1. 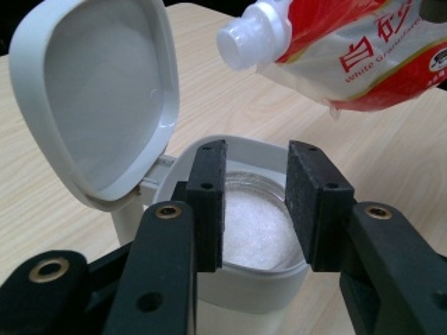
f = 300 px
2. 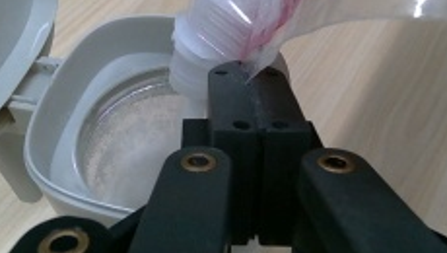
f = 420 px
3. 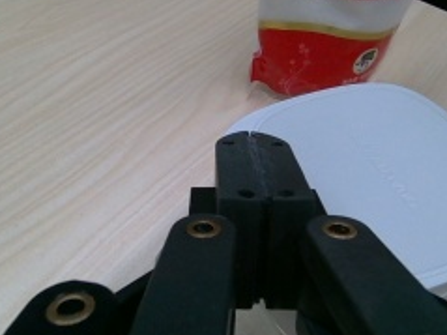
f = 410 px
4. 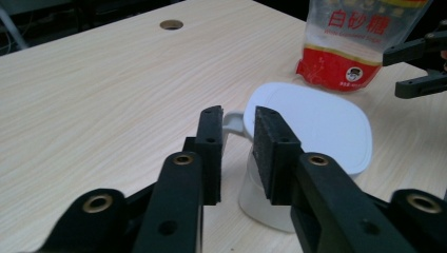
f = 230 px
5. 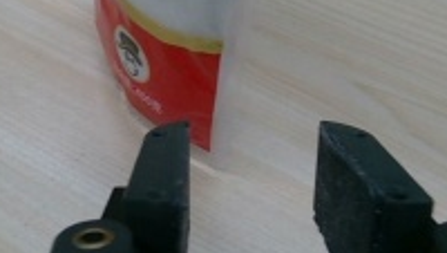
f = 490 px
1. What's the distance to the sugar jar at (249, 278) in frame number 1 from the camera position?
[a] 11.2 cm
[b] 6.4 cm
[a] 11.2 cm
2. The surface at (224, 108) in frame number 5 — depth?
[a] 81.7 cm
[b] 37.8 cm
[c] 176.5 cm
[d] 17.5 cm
[d] 17.5 cm
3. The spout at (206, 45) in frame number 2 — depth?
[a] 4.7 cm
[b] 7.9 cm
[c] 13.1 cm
[c] 13.1 cm
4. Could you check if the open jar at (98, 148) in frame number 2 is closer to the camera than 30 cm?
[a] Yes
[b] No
[a] Yes
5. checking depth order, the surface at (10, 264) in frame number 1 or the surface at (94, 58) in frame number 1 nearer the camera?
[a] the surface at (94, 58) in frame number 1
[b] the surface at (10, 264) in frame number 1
[a] the surface at (94, 58) in frame number 1
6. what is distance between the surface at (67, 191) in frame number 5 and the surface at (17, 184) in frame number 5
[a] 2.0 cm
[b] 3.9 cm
[a] 2.0 cm
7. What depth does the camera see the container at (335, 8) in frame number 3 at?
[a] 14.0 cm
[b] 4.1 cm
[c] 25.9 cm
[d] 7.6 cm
[c] 25.9 cm
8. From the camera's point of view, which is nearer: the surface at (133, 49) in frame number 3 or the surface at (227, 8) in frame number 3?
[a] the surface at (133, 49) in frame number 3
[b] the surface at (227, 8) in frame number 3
[a] the surface at (133, 49) in frame number 3
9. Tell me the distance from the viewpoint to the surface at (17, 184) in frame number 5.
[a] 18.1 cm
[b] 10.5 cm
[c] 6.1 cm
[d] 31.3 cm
[a] 18.1 cm
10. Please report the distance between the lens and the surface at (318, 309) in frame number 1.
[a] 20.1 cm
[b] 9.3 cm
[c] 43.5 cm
[a] 20.1 cm
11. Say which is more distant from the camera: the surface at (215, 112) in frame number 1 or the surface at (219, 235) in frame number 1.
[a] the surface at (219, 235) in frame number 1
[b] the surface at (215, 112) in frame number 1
[b] the surface at (215, 112) in frame number 1
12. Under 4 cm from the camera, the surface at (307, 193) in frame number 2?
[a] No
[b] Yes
[a] No
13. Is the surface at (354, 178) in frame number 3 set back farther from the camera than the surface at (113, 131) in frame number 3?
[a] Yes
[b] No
[b] No
